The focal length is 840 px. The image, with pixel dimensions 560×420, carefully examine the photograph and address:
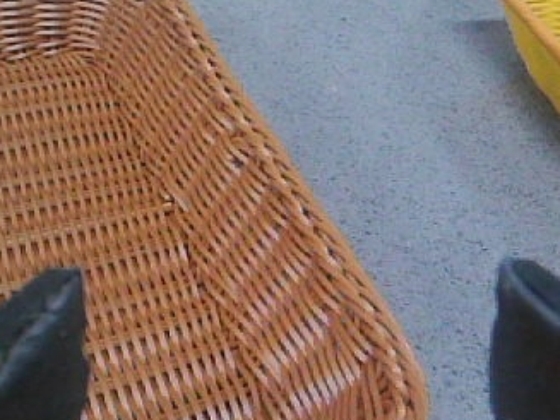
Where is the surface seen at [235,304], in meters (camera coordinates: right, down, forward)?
(-0.019, 0.039, 0.361)

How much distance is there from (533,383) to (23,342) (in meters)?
0.05

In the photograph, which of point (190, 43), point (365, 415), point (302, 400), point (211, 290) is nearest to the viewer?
point (365, 415)

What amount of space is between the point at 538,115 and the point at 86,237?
0.31 m

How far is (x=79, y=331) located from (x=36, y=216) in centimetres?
30.0

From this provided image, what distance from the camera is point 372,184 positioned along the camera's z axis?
46.9cm

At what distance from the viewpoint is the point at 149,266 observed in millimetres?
378

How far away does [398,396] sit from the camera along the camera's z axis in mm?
290

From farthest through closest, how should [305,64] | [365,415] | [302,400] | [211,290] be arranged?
[305,64] > [211,290] > [302,400] > [365,415]

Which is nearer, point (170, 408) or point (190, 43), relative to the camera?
point (170, 408)

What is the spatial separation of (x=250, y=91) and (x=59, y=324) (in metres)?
0.42

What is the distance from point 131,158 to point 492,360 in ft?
1.11

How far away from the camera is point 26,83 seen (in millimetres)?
452

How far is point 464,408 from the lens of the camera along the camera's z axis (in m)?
0.38

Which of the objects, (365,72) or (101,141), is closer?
(101,141)

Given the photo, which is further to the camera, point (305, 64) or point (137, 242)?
point (305, 64)

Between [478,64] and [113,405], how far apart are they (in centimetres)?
36.3

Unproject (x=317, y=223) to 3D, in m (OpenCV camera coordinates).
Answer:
(0.015, 0.005, 0.342)

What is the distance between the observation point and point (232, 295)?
0.36 meters

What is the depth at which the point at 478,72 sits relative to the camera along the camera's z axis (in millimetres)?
567

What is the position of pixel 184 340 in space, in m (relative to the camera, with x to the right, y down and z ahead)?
(-0.039, 0.053, 0.353)

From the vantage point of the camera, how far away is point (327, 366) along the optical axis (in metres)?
0.32

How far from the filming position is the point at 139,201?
0.41 metres
